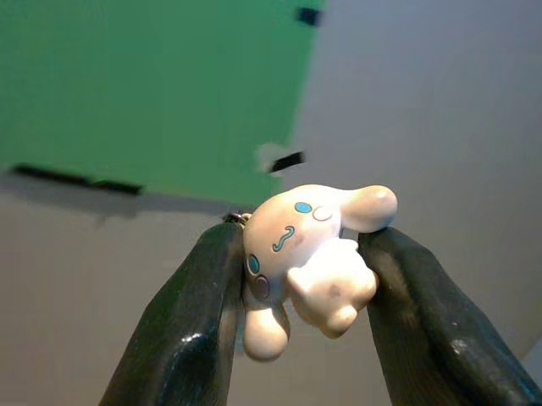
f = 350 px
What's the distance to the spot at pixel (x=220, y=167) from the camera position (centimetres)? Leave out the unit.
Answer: 46.0
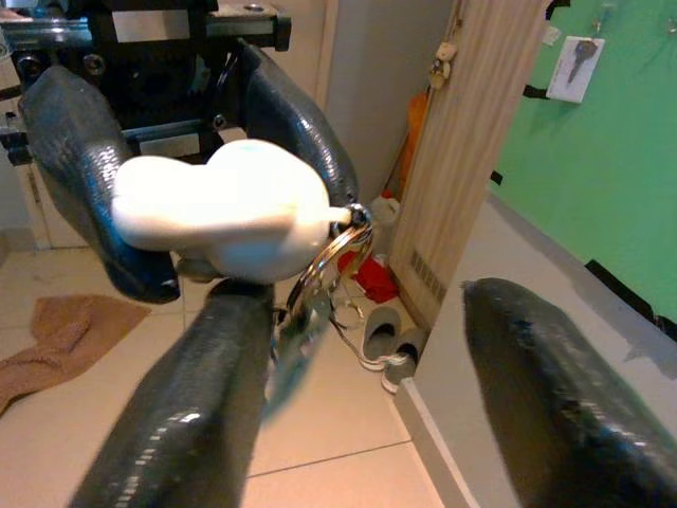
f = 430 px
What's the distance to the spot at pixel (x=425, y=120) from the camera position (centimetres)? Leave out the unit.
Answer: 117.4
